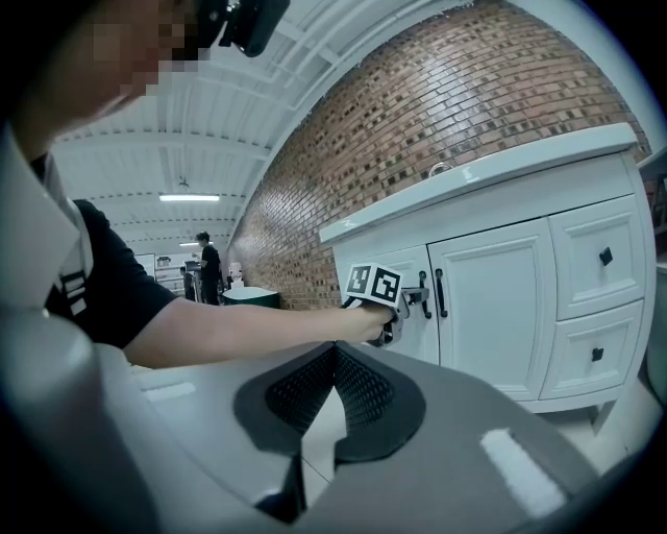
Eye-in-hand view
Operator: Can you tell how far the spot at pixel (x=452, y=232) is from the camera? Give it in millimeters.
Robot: 322 mm.
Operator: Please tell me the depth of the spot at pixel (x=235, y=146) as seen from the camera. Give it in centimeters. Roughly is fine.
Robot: 171 cm.
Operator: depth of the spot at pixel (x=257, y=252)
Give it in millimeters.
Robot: 2646 mm.
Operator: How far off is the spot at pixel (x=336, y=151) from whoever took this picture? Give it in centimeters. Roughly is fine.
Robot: 111 cm.
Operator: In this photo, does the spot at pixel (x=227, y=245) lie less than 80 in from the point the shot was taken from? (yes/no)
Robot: No.
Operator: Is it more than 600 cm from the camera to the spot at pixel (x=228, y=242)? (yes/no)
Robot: No.
